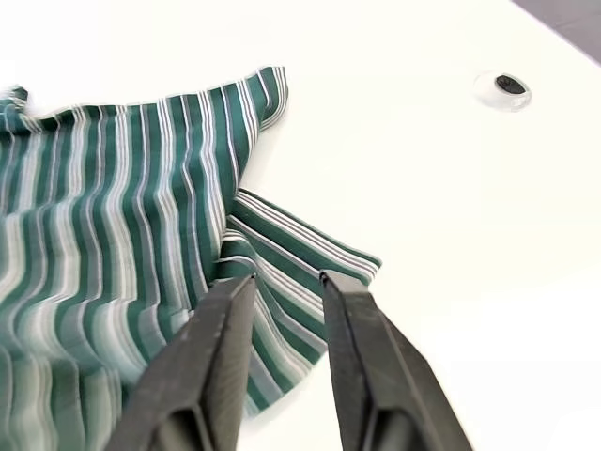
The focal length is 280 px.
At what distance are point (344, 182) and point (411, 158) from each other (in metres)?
0.07

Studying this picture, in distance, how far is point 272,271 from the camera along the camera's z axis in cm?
20.0

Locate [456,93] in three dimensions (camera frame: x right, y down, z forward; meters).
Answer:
(0.164, -0.155, 0.295)

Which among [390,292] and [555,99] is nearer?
[390,292]

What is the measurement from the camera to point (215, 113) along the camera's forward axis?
0.833 ft

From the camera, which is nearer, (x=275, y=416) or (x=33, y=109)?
(x=275, y=416)

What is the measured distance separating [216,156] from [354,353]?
204 mm

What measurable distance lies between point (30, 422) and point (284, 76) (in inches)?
12.72

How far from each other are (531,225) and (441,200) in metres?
0.07

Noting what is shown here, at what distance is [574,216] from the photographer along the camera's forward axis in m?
0.24

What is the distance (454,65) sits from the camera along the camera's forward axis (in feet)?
1.03

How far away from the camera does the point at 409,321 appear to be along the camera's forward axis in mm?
196

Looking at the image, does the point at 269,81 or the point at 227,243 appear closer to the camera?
the point at 227,243

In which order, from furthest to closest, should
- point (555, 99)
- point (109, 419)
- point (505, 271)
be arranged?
point (555, 99) → point (505, 271) → point (109, 419)

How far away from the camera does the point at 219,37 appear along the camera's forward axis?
31.8cm

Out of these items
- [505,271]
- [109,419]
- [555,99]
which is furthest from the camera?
[555,99]

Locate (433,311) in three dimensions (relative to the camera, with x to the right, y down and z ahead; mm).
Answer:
(94, 47, 200)

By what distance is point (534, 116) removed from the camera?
0.940ft

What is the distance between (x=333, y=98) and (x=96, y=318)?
0.27m

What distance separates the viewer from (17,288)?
18.8cm

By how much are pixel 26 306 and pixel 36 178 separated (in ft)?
0.38

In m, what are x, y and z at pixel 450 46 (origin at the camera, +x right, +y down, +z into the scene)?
(0.175, -0.227, 0.328)

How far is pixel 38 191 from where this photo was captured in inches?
8.86
